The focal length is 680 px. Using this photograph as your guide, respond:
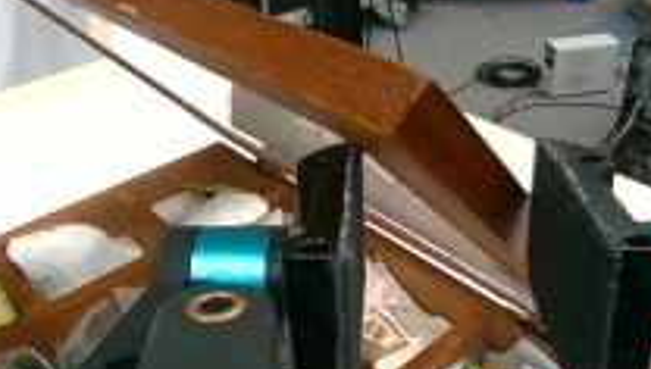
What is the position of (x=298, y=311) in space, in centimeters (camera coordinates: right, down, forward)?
(-0.3, 1.5, 8.1)

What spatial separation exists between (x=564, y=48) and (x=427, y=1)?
3.125 feet

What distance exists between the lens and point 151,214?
33.0 cm

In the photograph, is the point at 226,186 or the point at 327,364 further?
the point at 226,186

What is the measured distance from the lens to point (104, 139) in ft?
1.683

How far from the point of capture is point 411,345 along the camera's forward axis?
25.0cm

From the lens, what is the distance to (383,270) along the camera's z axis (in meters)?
0.288

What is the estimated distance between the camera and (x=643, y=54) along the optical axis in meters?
1.436

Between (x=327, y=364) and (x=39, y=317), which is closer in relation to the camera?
(x=327, y=364)

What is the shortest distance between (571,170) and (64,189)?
1.349 ft

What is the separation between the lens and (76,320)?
0.279 m

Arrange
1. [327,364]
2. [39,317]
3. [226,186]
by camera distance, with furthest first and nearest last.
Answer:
1. [226,186]
2. [39,317]
3. [327,364]

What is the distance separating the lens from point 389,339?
9.89 inches

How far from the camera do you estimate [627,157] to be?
1.547 meters

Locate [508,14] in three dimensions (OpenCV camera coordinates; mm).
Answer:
(705, -651, 2603)

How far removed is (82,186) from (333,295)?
1.346 feet

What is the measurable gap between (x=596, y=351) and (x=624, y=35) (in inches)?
100.24

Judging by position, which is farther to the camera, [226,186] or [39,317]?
[226,186]

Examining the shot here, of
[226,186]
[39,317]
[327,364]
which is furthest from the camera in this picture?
[226,186]

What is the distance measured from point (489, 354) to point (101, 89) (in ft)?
1.464

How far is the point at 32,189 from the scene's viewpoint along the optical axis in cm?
45.8

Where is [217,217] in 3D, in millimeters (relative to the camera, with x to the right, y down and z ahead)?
(-49, 16, 320)

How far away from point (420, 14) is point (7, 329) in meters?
2.535
